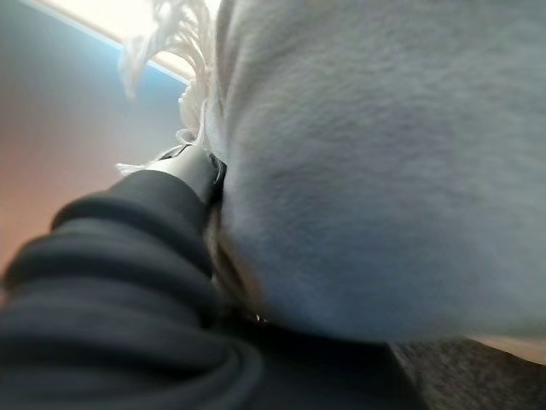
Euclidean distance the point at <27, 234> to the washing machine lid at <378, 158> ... not in view
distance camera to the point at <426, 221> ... 51 millimetres
